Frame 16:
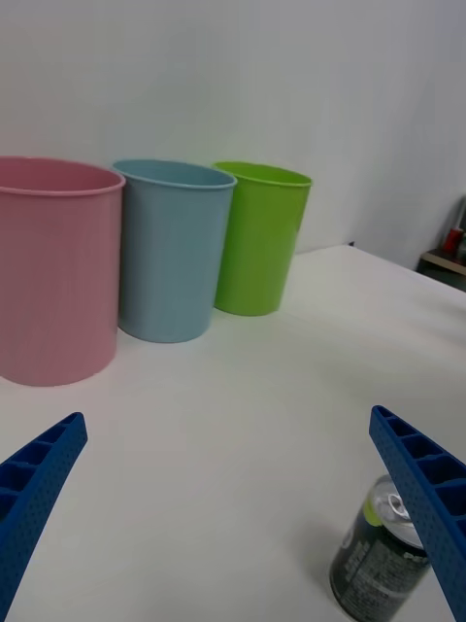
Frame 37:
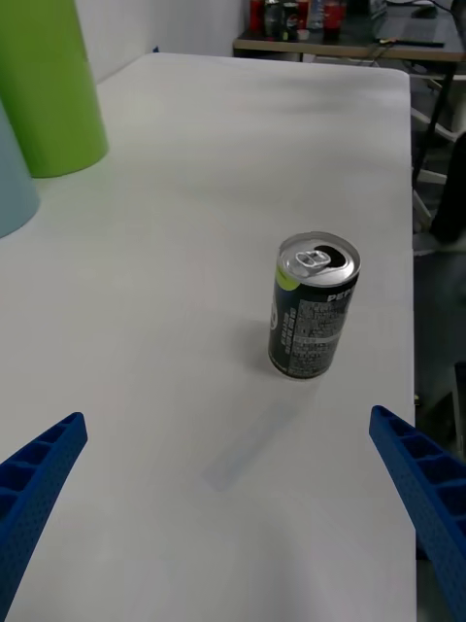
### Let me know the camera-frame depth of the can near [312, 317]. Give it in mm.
242 mm

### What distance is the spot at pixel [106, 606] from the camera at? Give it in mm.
205 mm

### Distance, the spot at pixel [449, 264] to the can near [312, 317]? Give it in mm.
1565 mm

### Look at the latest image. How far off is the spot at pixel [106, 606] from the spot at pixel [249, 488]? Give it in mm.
100 mm

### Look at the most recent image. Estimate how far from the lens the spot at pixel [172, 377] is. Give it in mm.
302 mm

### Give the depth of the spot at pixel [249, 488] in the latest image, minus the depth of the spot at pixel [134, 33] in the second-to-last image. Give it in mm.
-228 mm

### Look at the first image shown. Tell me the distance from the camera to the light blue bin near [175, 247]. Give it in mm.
474 mm

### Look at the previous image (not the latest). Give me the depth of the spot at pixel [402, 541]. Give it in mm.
228 mm

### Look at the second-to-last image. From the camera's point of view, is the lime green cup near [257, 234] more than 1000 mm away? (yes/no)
no

